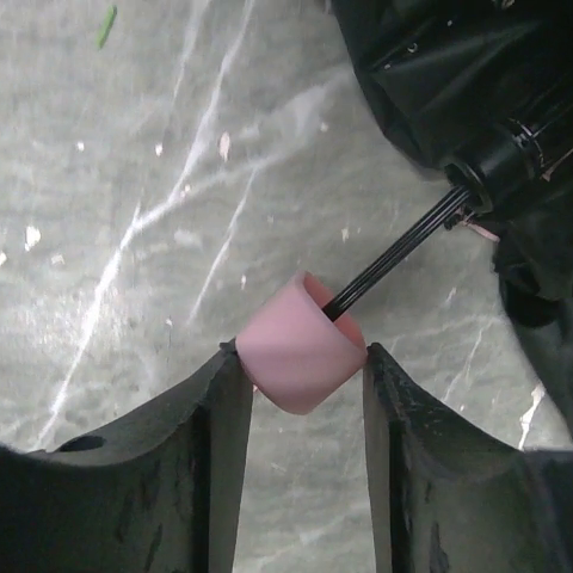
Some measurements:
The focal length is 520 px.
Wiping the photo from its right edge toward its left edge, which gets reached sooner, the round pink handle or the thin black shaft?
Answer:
The thin black shaft.
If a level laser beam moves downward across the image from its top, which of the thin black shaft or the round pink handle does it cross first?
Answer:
The thin black shaft.
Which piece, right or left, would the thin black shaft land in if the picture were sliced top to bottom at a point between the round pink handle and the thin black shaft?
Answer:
Right.
